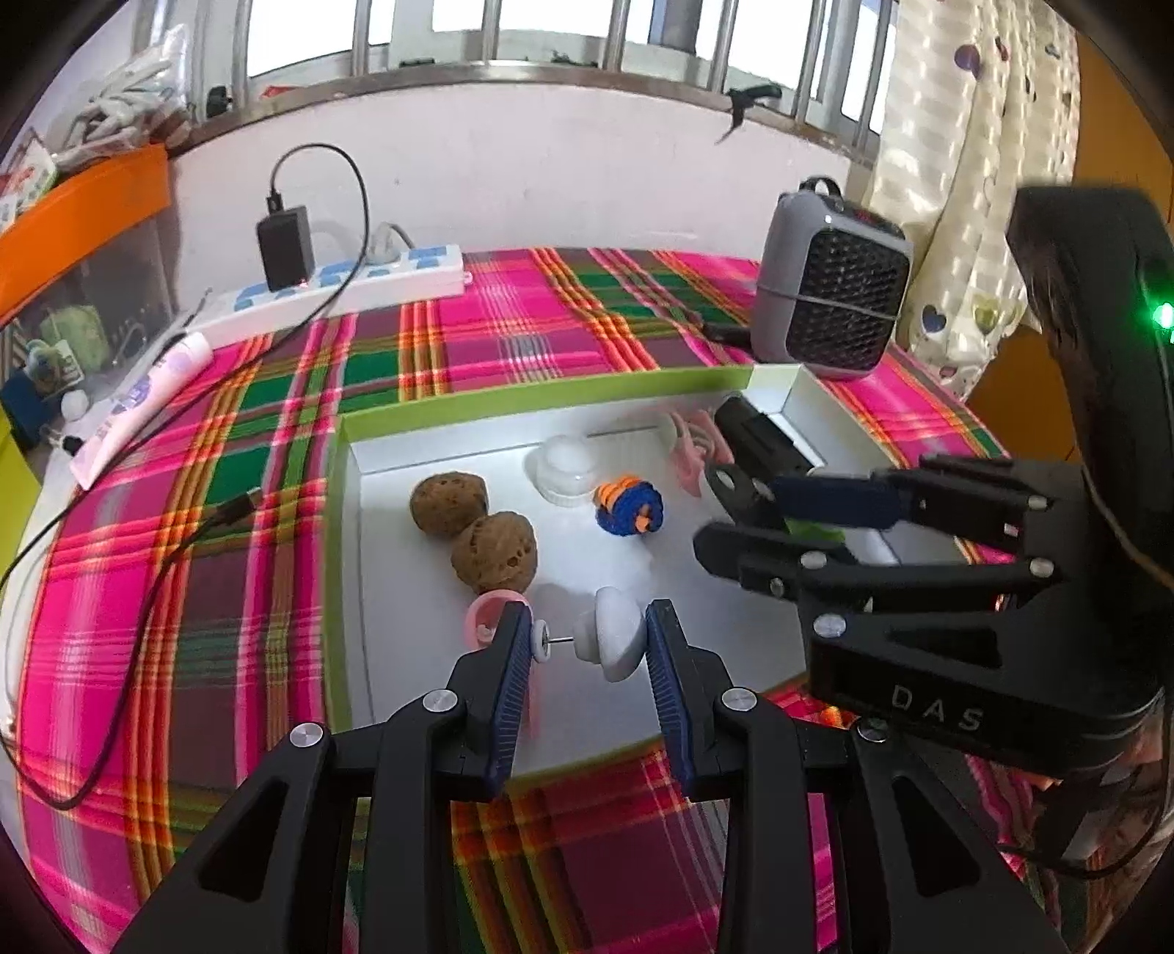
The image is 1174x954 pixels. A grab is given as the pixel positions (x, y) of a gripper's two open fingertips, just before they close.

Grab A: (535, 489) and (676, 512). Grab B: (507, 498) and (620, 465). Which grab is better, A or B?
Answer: B

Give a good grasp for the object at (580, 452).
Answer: [[574, 531], [622, 465]]

